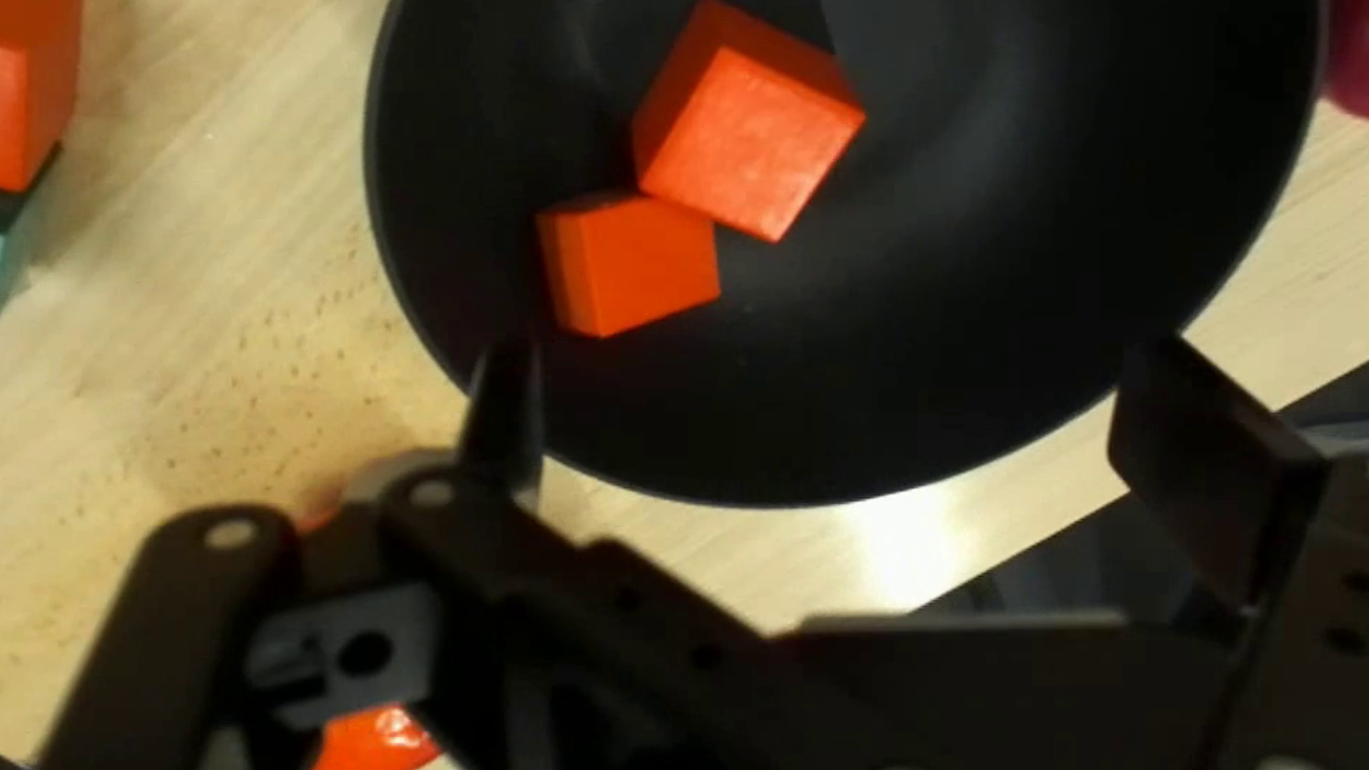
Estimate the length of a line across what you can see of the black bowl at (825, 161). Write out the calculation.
Actual span ≈ 16.3 cm
Opposite edges: (366, 161), (1292, 161)
Apparent span = 1292 − 366 = 926 px
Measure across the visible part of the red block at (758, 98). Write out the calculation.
Actual span ≈ 4.2 cm
Opposite edges: (702, 212), (790, 36)
Apparent span = √((790 − 702)² + (212 − 36)²) = 197 px
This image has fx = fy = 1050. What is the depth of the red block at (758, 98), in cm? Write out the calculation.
Depth = focal length × actual span ÷ apparent span = 1050 × 4.2 ÷ 197 = 22.4 cm
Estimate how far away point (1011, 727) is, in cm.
8.2
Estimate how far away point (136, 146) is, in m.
0.240
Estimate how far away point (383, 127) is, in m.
0.174
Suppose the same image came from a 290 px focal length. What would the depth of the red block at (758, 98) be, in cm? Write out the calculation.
Depth = focal length × actual span ÷ apparent span = 290 × 4.2 ÷ 197 = 6.2 cm
